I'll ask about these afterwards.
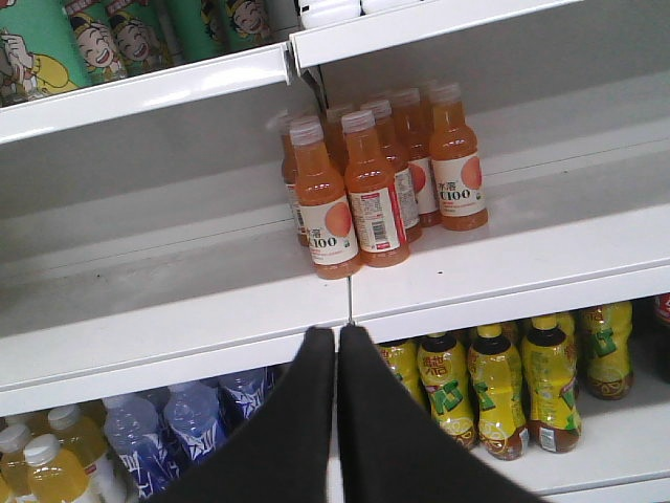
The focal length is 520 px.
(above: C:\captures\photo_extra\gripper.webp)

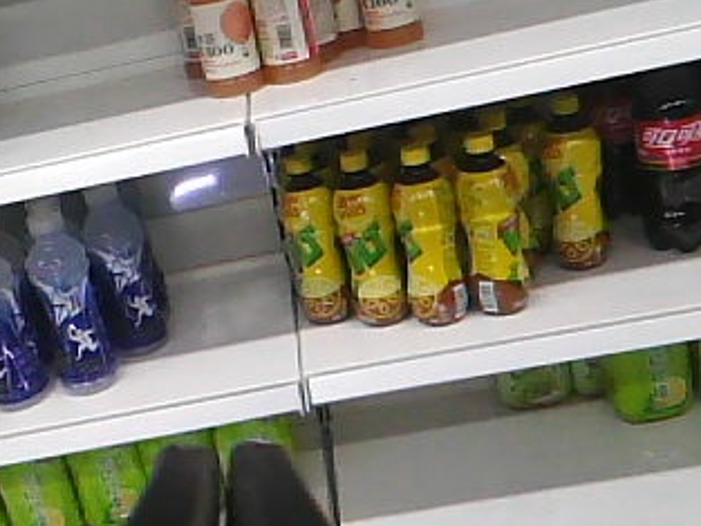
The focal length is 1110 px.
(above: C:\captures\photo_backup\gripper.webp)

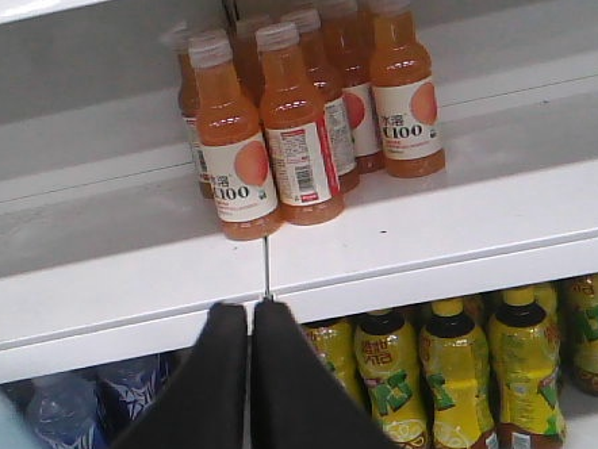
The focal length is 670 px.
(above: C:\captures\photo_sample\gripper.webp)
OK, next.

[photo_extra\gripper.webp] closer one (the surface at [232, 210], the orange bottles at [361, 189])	The orange bottles at [361, 189]
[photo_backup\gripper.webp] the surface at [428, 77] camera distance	110.9cm
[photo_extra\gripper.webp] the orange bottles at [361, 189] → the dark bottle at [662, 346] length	51.5cm
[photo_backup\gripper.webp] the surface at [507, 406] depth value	154.8cm
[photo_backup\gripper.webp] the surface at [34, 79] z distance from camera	139.3cm
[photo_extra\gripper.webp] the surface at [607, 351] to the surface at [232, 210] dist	61.2cm
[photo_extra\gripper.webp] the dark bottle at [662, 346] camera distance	76.6cm
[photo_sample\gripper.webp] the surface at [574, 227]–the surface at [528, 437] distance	25.7cm
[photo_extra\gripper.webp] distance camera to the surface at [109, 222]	89.9cm
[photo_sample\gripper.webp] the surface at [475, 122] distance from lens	84.3cm
